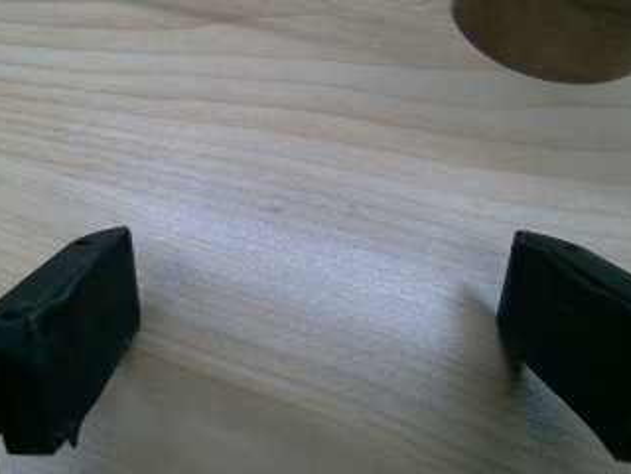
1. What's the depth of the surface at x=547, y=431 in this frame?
93 millimetres from the camera.
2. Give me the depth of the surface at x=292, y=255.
Roughly 106 millimetres.
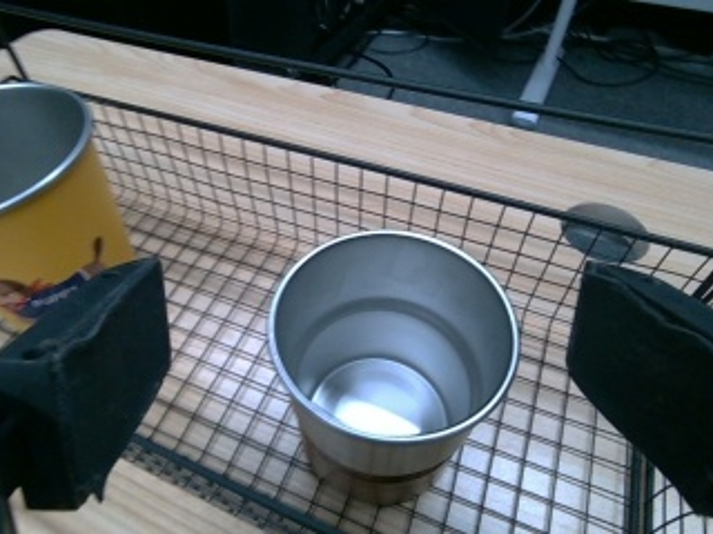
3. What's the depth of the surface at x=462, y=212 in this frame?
309 millimetres from the camera.
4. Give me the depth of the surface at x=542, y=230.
Roughly 300 millimetres.
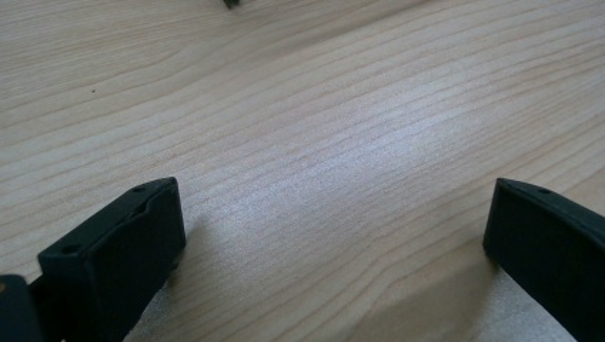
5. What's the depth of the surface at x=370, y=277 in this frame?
93 millimetres from the camera.
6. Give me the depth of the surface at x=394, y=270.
Roughly 93 millimetres.
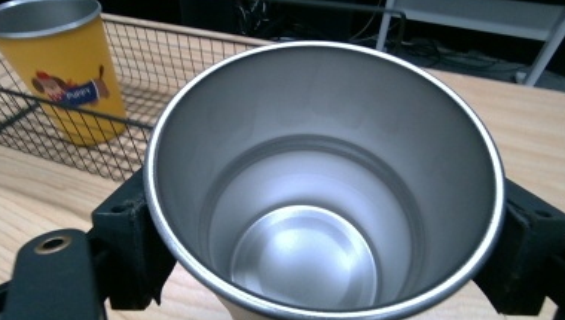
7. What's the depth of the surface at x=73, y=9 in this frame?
286 millimetres from the camera.
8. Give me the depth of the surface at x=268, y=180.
Roughly 115 millimetres.
